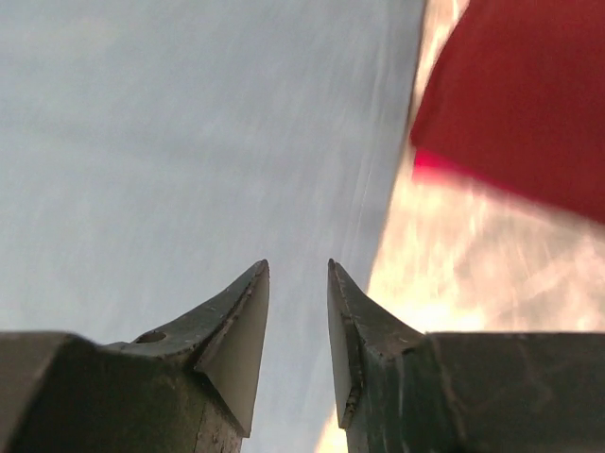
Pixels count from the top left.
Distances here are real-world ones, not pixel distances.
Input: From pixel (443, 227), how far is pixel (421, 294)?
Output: 0.051 meters.
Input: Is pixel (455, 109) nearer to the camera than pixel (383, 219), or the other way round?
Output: Pixel (455, 109).
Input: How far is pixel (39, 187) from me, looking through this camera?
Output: 0.249 meters.
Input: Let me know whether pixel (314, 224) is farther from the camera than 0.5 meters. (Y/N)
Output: N.
